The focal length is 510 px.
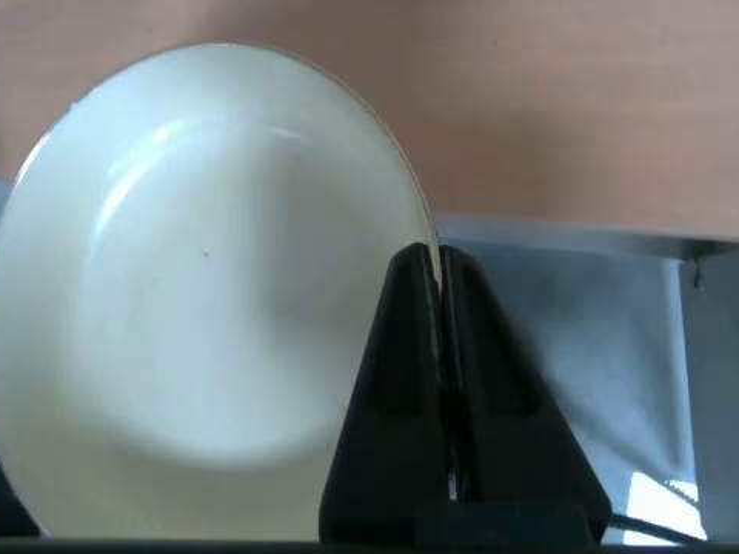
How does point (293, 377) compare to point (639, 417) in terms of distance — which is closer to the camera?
point (293, 377)

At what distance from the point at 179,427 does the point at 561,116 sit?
0.17 metres

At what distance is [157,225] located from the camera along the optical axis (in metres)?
0.17

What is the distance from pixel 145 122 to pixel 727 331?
1.774 ft

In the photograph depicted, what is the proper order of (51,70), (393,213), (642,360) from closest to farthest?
(393,213) → (51,70) → (642,360)

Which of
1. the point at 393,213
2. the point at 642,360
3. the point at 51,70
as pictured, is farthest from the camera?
the point at 642,360

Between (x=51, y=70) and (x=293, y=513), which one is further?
(x=51, y=70)

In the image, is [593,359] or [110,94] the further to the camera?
[593,359]

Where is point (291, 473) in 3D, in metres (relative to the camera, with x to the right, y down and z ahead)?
(-0.023, 0.060, 0.154)

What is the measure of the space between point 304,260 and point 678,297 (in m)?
0.82

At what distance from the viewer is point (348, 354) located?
0.507 ft

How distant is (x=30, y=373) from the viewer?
6.30 inches

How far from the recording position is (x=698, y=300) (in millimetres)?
581

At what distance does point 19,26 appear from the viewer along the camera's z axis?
0.935 ft

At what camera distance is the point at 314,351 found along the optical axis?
0.16 meters

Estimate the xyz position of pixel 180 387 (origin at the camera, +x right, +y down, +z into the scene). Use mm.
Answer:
(-62, 36, 169)

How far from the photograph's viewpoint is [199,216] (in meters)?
0.17

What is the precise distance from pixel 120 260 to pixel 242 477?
8.3 cm

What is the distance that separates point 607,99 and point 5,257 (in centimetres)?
20.6

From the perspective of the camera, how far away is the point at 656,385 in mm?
817

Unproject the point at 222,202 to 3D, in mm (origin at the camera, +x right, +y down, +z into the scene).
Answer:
(-48, -25, 168)

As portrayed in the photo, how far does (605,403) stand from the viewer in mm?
851

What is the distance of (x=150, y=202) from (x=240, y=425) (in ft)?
0.26
